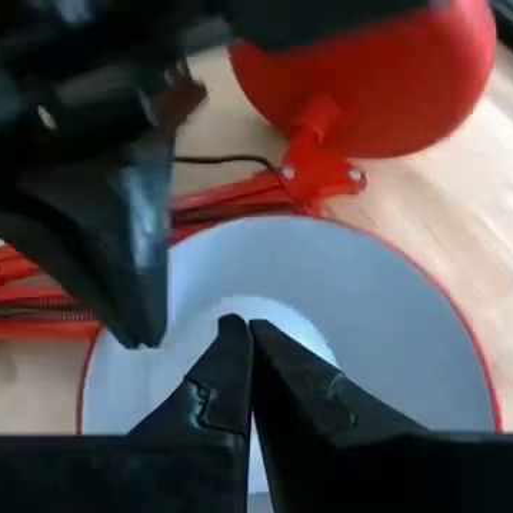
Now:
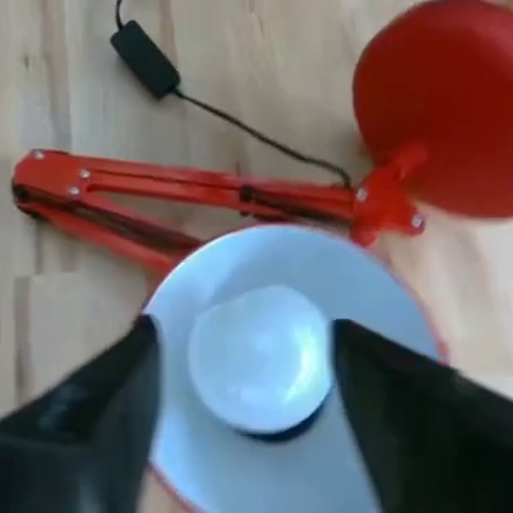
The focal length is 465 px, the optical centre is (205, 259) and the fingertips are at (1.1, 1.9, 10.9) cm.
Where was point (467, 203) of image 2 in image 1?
[396, 140]
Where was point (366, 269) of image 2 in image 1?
[331, 235]
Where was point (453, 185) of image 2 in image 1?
[374, 127]
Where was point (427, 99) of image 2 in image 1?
[310, 50]
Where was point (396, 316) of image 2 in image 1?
[378, 276]
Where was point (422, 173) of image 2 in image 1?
[339, 128]
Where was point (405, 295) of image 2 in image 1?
[385, 248]
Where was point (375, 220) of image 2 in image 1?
[313, 192]
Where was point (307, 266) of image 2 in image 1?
[263, 257]
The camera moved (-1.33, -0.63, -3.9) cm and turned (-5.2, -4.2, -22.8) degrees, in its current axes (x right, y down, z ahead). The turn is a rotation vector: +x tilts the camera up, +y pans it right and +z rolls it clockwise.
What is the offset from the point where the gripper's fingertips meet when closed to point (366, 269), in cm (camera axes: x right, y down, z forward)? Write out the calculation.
Same point in image 1: (331, 235)
Lens distortion: small
Corrected for the turn = (331, 235) rotated by (5.2, 4.2, 22.8) degrees = (376, 252)
Disparity in y = 252 - 269 = -17 px
Pixels from centre = 252 - 259 = -7 px
Depth = (focal length * move down - pixels from centre * move ahead) / disparity = (465 * (-0.63) - (-7) * (-3.9)) / (-17) = (-292.95 - 27.3) / (-17) = -320.25 / (-17) = 18.8 cm
Right of the camera = (x - centre x) * depth / focal length = (366 - 205) * 18.8 / 465 = 6.5 cm
Down from the camera = (y - centre y) * depth / focal length = (269 - 259) * 18.8 / 465 = 0.4 cm
From the fingertips = (right, down, depth) - fingertips = (6.5, 0.4, 18.8) - (1.1, 1.9, 10.9) = (5.4, -1.5, 7.9) cm
Between the fingers? no
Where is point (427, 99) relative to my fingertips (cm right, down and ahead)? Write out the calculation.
Same point in image 1: (310, 50)
Lens distortion: small
Corrected for the turn = (310, 50) rotated by (5.2, 4.2, 22.8) degrees = (438, 61)
Disparity in y = 61 - 99 = -38 px
Pixels from centre = 61 - 259 = -198 px
Depth = (focal length * move down - pixels from centre * move ahead) / disparity = (465 * (-0.63) - (-198) * (-3.9)) / (-38) = (-292.95 - 772.2) / (-38) = -1065.15 / (-38) = 28.0 cm
Right of the camera ≈ 13.5 cm
Down from the camera ≈ -9.7 cm
From the fingertips = (right, down, depth) - fingertips = (13.5, -9.7, 28.0) - (1.1, 1.9, 10.9) = (12.4, -11.6, 17.1) cm
Between the fingers? no
